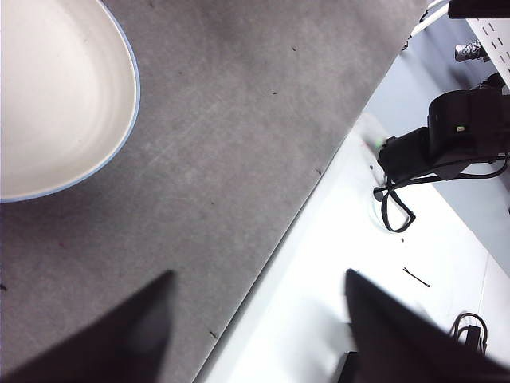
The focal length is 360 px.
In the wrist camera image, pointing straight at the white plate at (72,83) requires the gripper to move up.
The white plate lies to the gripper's left.
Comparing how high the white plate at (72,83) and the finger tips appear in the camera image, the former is higher.
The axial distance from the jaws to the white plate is 19 cm.
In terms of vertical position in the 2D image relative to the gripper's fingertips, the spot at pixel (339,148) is further up.
